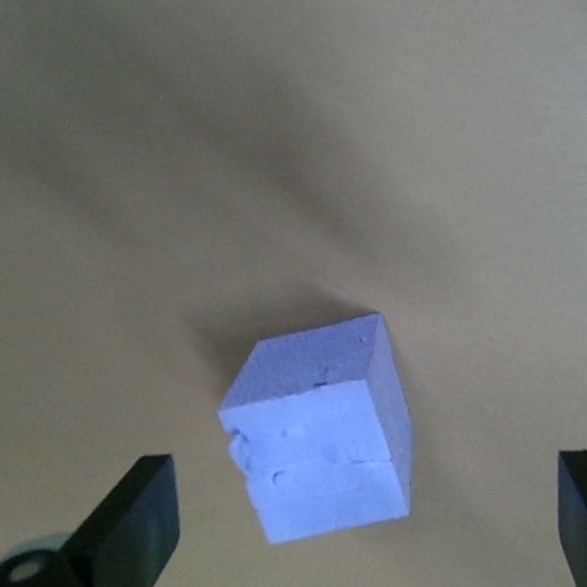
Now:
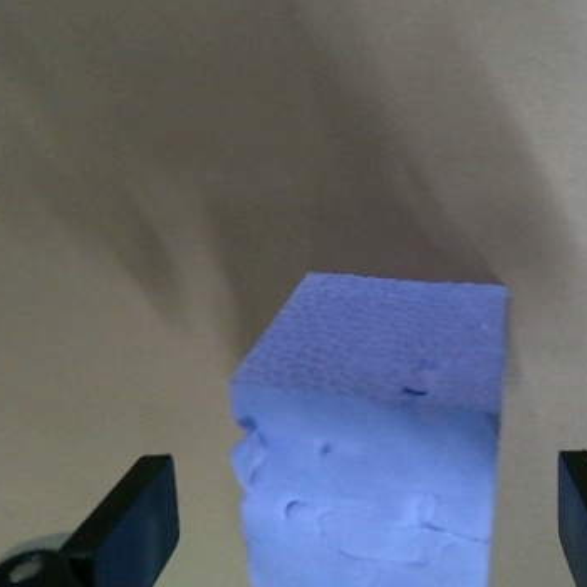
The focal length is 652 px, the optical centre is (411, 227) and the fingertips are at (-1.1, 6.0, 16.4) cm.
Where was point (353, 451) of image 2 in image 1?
[298, 429]
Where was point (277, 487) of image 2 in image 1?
[263, 466]
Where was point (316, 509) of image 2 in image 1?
[289, 472]
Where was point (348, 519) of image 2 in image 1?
[309, 473]
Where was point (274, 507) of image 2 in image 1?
[265, 480]
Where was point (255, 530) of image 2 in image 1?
[259, 499]
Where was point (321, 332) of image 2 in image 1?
[267, 371]
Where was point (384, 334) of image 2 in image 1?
[304, 360]
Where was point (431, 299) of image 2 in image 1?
[333, 334]
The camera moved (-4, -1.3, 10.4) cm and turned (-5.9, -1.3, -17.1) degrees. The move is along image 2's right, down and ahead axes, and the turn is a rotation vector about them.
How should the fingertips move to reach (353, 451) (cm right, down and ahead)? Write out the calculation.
In image 1: (298, 429)
Lens distortion: small
Corrected for the turn = (298, 429) rotated by (5.9, 1.3, 17.1) degrees = (272, 319)
Disparity in y = 319 - 451 = -132 px
Pixels from centre = 319 - 227 = 92 px
Depth = (focal length * move down - pixels from centre * move ahead) / disparity = (652 * (-1.3) - 92 * 10.4) / (-132) = (-847.6 - 956.8) / (-132) = -1804.4 / (-132) = 13.7 cm
Right of the camera = (x - centre x) * depth / focal length = (353 - 411) * 13.7 / 652 = -1.2 cm
Down from the camera = (y - centre y) * depth / focal length = (451 - 227) * 13.7 / 652 = 4.7 cm
Offset = (right, down, depth) - fingertips = (-1.2, 4.7, 13.7) - (-1.1, 6.0, 16.4) = (-0.1, -1.3, -2.7) cm
Between the fingers? maybe
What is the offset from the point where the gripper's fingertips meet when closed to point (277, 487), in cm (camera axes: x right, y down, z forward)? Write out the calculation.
In image 1: (263, 466)
Lens distortion: small
Corrected for the turn = (263, 466) rotated by (5.9, 1.3, 17.1) degrees = (230, 343)
Disparity in y = 343 - 487 = -144 px
Pixels from centre = 343 - 227 = 116 px
Depth = (focal length * move down - pixels from centre * move ahead) / disparity = (652 * (-1.3) - 116 * 10.4) / (-144) = (-847.6 - 1206.4) / (-144) = -2054 / (-144) = 14.3 cm
Right of the camera = (x - centre x) * depth / focal length = (277 - 411) * 14.3 / 652 = -2.9 cm
Down from the camera = (y - centre y) * depth / focal length = (487 - 227) * 14.3 / 652 = 5.7 cm
Offset = (right, down, depth) - fingertips = (-2.9, 5.7, 14.3) - (-1.1, 6.0, 16.4) = (-1.8, -0.3, -2.1) cm
Between the fingers? yes
